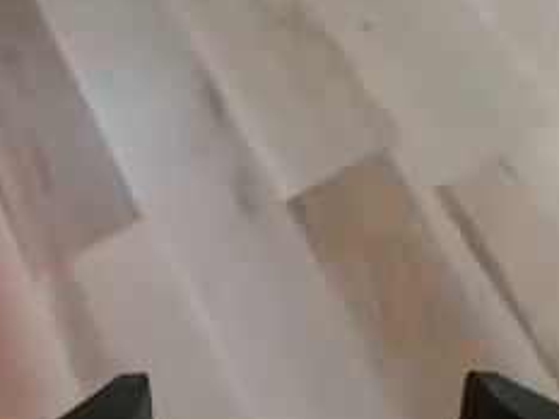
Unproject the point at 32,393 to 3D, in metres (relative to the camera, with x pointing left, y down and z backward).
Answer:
(0.082, 0.061, -0.251)

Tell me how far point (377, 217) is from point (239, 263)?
47mm

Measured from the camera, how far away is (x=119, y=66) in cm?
28.9

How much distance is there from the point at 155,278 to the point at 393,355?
0.082 metres

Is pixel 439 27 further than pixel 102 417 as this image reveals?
Yes

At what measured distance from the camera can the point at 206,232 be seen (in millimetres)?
263

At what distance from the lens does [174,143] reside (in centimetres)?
27.6

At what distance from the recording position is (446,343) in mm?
241

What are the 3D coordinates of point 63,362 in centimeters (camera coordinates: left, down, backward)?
(7.2, 5.1, -25.3)

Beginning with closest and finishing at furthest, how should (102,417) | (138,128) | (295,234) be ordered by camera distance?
(102,417) → (295,234) → (138,128)

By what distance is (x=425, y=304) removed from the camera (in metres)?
0.246

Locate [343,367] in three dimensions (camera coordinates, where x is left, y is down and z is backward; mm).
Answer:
(-20, 49, -242)

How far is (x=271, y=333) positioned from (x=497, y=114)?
0.104 meters

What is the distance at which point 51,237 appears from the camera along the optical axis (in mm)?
269

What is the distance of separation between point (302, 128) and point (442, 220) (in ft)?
0.186

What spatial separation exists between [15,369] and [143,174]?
7.9 cm

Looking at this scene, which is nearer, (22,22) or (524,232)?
(524,232)

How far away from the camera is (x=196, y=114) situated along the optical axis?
278 mm

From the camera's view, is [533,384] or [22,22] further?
[22,22]

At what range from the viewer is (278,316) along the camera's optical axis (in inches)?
9.84

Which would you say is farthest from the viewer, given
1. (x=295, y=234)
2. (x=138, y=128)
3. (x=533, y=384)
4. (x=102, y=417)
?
(x=138, y=128)

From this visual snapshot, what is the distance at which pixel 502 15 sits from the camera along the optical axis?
27.7 centimetres

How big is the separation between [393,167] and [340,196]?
0.065 ft
